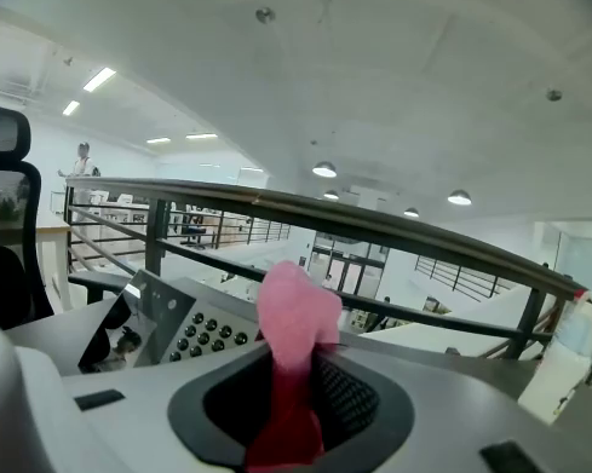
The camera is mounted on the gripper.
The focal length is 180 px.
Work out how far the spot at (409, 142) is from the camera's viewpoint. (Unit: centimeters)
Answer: 355.2 cm
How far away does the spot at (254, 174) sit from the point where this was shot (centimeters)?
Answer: 566.5 cm
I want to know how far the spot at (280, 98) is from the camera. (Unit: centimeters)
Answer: 333.4 cm
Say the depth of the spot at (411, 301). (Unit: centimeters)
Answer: 684.7 cm
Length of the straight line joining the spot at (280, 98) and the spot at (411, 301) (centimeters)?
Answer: 848.7 cm
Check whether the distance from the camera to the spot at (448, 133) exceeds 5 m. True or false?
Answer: False
